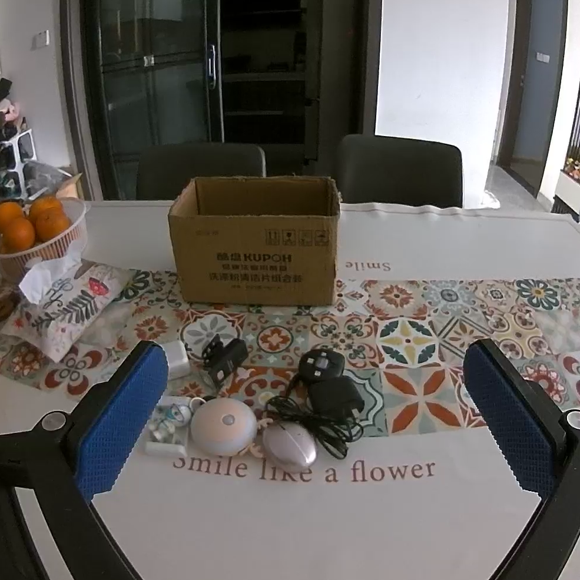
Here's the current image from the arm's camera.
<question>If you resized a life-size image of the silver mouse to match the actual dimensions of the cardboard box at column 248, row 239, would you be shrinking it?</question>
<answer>No</answer>
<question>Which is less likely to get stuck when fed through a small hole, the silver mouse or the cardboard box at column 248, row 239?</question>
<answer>The silver mouse</answer>
